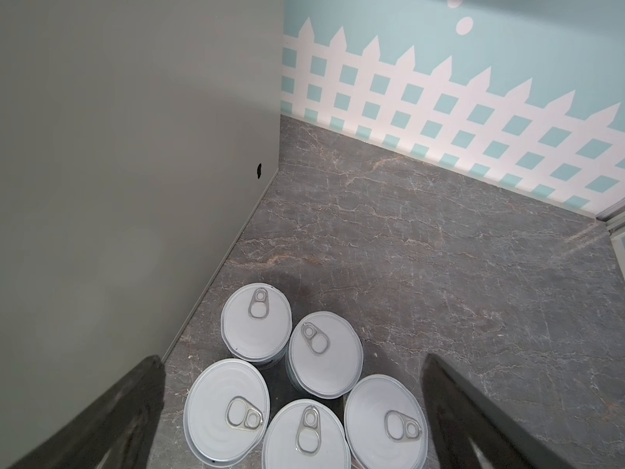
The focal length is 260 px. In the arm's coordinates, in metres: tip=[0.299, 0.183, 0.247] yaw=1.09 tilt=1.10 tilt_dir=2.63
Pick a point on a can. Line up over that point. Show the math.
Can: pixel (227, 404)
Spot straight below the gripper: (275, 410)
Gap right in the image: about -0.045 m
Gap up in the image: about 0.001 m
Image right, in the arm's axes = (cos(yaw), sin(yaw)) = (cos(1.09), sin(1.09)) = (0.462, 0.887)
Image up, in the arm's axes = (-sin(yaw), cos(yaw)) = (-0.887, 0.462)
Move = gap right * image right + gap up * image up = -0.045 * (0.462, 0.887) + 0.001 * (-0.887, 0.462) = (-0.022, -0.039) m
New position = tip + move = (0.299, 0.183) + (-0.022, -0.039) = (0.277, 0.144) m
Length of the move = sqrt((-0.022)^2 + (-0.039)^2) = 0.045 m
Lined up before the move (within 0.02 m)? 0.045 >= 0.02, so no
